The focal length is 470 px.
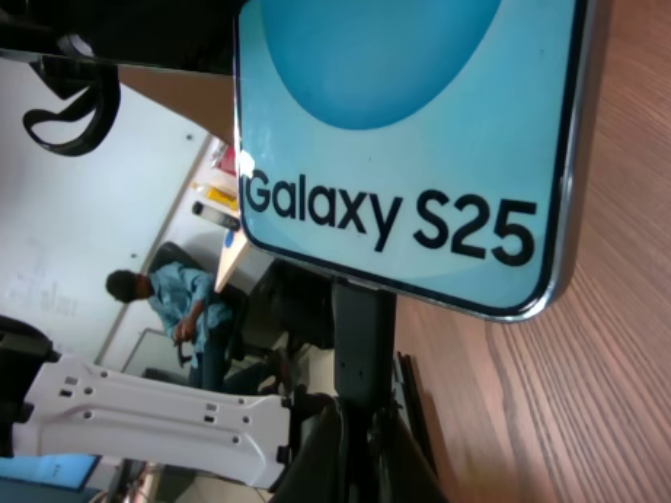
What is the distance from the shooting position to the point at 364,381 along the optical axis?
0.087 m

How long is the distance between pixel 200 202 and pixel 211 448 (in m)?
2.147

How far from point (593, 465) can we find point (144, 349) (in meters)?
2.886

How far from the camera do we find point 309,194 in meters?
0.084

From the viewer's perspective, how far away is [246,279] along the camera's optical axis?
246.1 centimetres

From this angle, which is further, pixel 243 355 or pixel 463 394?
pixel 243 355

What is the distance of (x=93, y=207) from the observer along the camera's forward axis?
2.496 metres

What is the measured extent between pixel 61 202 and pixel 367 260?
278.8 centimetres

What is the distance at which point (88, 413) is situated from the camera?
1.153 ft

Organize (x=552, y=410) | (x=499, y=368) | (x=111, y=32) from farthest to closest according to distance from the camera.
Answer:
(x=499, y=368) > (x=552, y=410) > (x=111, y=32)

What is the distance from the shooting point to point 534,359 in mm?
408

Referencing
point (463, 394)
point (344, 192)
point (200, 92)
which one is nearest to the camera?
point (344, 192)

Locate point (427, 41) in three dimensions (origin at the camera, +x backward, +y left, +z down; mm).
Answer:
(-65, -13, -29)

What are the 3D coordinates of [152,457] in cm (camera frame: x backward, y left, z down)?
(-36.6, 13.9, 15.7)

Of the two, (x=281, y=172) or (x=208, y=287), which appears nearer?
(x=281, y=172)

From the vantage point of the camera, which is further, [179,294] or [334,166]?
[179,294]

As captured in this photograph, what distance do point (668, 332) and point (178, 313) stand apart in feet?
8.098

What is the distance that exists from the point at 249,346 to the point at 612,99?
226.8cm

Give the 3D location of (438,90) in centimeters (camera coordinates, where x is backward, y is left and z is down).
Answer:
(-6.5, -1.4, -2.2)

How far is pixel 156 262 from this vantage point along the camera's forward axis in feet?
8.453

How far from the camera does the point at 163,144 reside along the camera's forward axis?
240.4 cm

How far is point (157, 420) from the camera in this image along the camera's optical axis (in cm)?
36.4

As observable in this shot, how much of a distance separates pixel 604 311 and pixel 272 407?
0.285m
